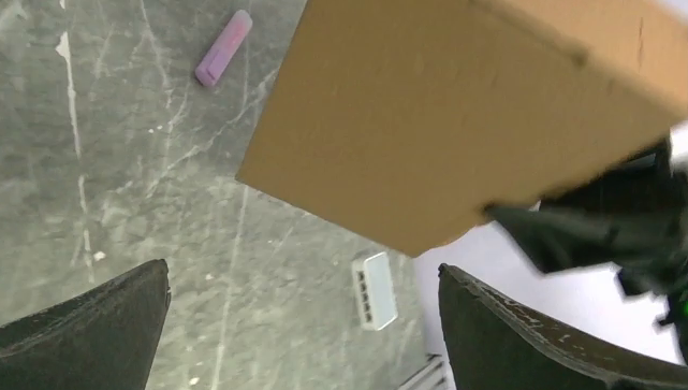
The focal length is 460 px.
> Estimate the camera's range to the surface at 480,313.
11.0 centimeters, roughly.
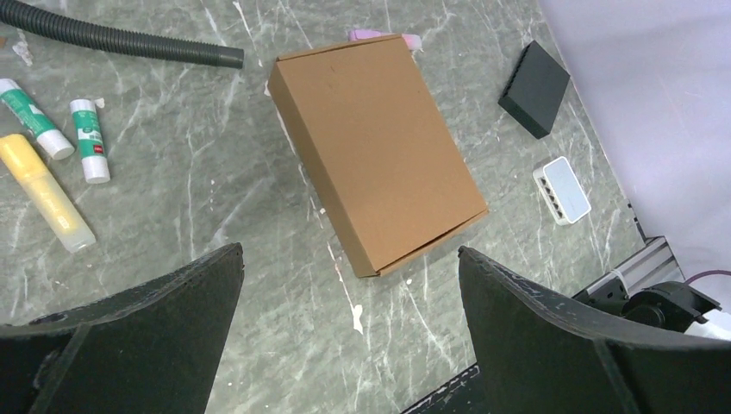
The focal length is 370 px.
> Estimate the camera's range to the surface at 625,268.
65.8 centimeters, roughly.
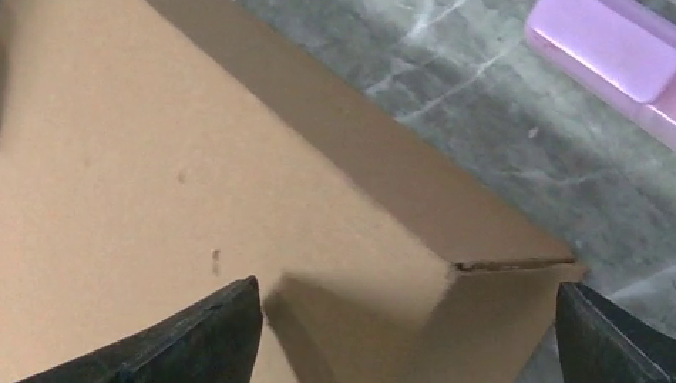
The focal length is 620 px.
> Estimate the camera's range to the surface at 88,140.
23.0 centimeters, roughly.
